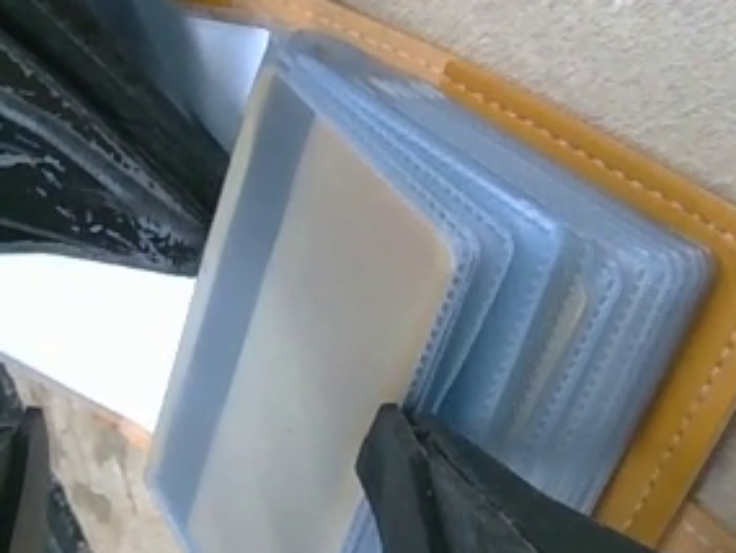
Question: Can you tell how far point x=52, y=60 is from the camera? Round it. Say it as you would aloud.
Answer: Seven inches.

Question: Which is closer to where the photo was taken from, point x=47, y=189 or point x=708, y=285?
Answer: Point x=708, y=285.

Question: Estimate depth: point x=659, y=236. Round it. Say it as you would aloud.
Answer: Six inches.

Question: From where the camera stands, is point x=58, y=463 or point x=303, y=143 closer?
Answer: Point x=303, y=143.

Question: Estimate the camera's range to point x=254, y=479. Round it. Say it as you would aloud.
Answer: Seven inches.

